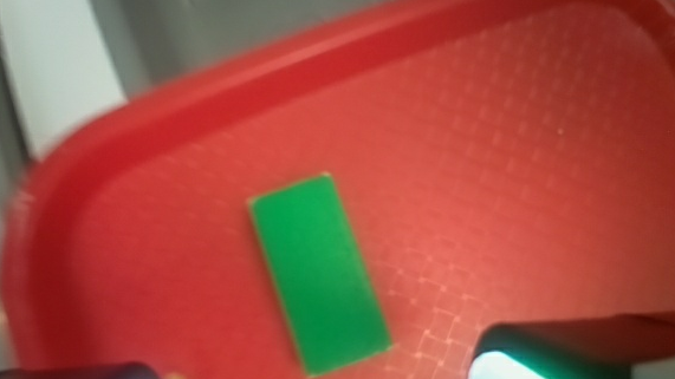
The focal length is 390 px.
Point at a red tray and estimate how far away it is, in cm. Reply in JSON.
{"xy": [510, 122], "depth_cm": 14.7}
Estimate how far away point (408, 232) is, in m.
0.141
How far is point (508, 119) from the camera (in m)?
0.147
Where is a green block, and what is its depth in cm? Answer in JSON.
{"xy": [333, 314], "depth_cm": 12.3}
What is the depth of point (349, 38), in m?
0.135
